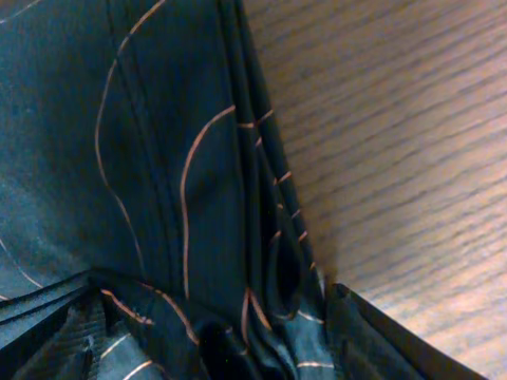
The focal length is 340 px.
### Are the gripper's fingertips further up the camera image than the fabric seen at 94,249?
no

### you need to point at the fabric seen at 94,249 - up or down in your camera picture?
up

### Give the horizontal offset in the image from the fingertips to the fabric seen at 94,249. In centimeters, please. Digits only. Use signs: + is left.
3.1

